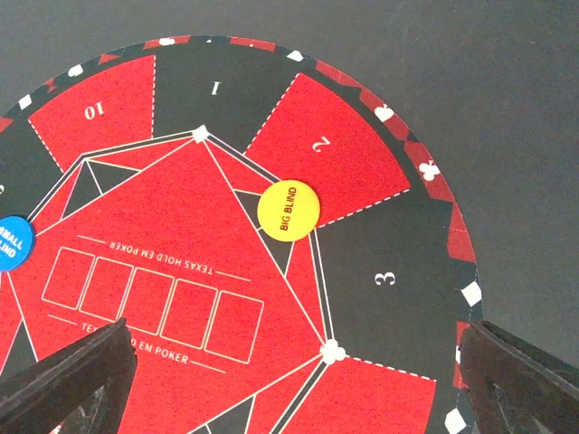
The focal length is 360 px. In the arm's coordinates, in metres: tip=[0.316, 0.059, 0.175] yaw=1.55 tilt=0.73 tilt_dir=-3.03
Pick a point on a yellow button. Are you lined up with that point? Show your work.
Yellow button: at (288, 207)
Spot straight below the gripper: (321, 324)
Offset right in the image ≈ -0.023 m
Offset up in the image ≈ 0.088 m
Image right, in the arm's axes = (cos(yaw), sin(yaw)) = (cos(1.55), sin(1.55)) = (0.021, 1.000)
Image up, in the arm's axes = (-sin(yaw), cos(yaw)) = (-1.000, 0.021)
Move = offset right × image right + offset up × image up = -0.023 × (0.021, 1.000) + 0.088 × (-1.000, 0.021) = (-0.088, -0.021) m
Goal = tip + move = (0.316, 0.059) + (-0.088, -0.021) = (0.228, 0.038) m
Distance to move = √((-0.088)² + (-0.021)²) = 0.090 m
Lined up (within 0.02 m)? 0.090 ≥ 0.02, so no
